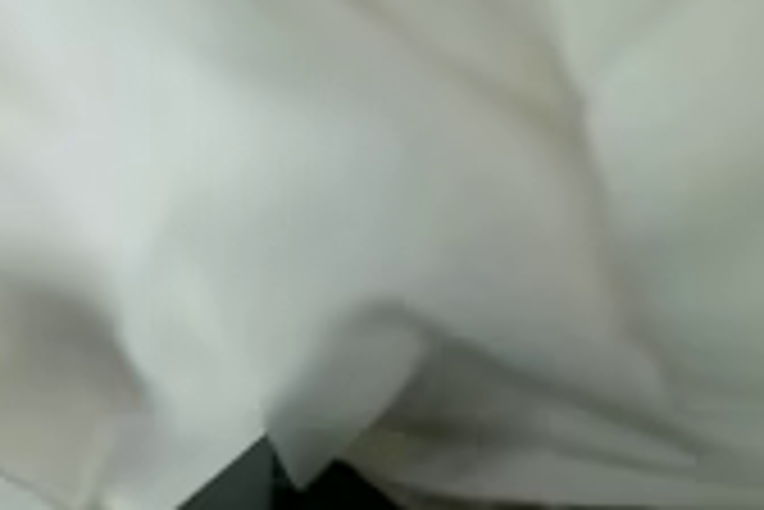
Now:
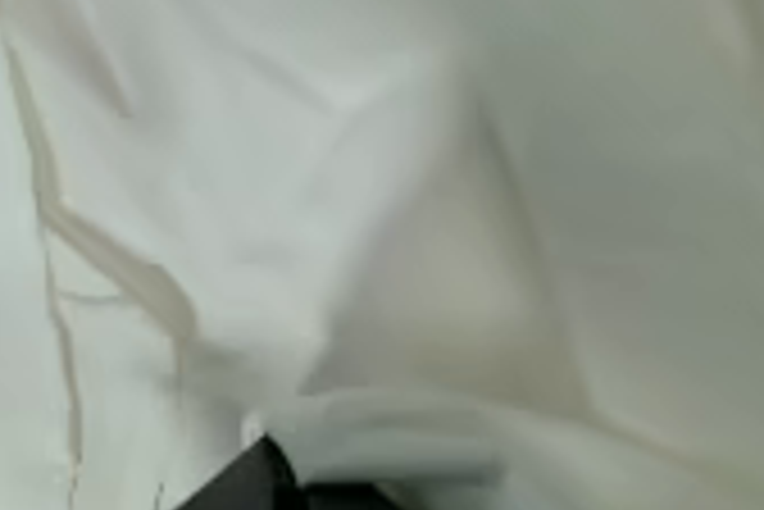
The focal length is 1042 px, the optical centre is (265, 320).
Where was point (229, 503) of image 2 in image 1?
on the gripper
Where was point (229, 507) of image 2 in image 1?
on the gripper
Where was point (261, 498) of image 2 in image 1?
on the gripper
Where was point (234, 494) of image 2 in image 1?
on the gripper
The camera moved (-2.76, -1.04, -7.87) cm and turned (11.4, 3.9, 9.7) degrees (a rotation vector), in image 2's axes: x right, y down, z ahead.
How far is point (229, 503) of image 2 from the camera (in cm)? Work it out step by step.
Same point in image 1: it moves with the camera, so can't triangulate
Depth by eye ~ 14.1 cm
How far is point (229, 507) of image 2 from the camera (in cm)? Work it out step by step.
Same point in image 1: it moves with the camera, so can't triangulate
Depth by eye ~ 14.0 cm
